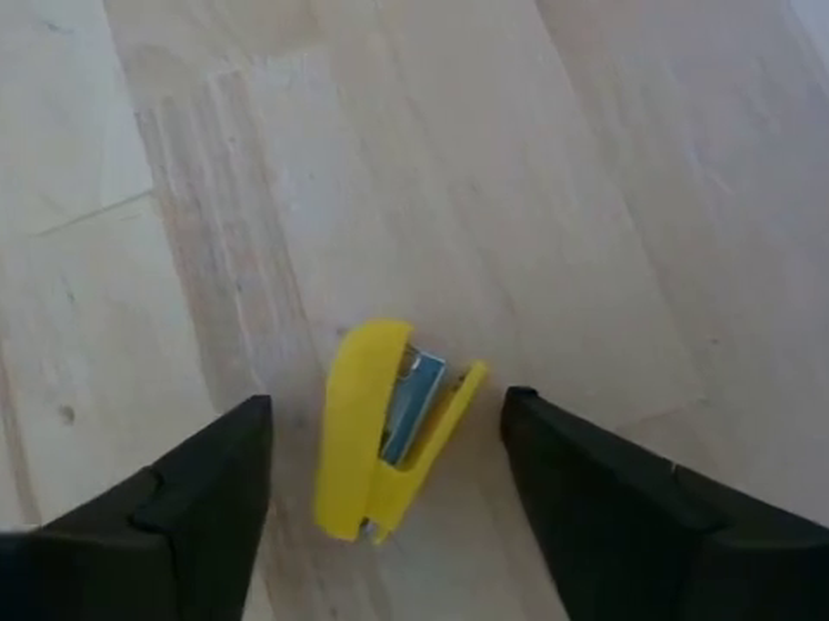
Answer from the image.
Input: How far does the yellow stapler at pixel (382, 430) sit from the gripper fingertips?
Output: 2.2 centimetres
